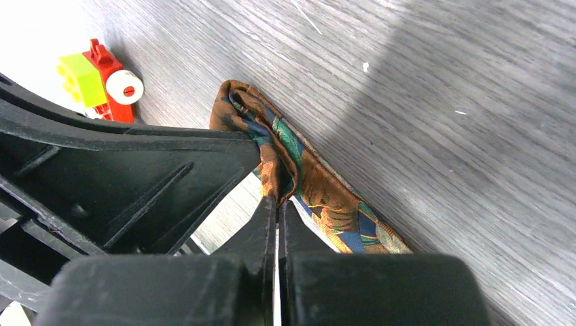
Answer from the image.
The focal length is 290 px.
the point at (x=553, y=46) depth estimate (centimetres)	7.3
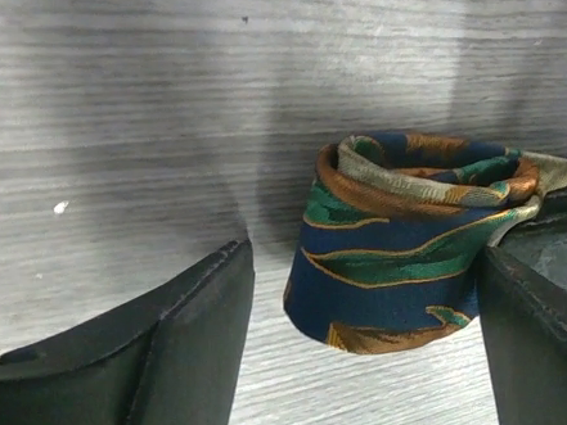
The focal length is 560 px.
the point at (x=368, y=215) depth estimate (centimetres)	12.4
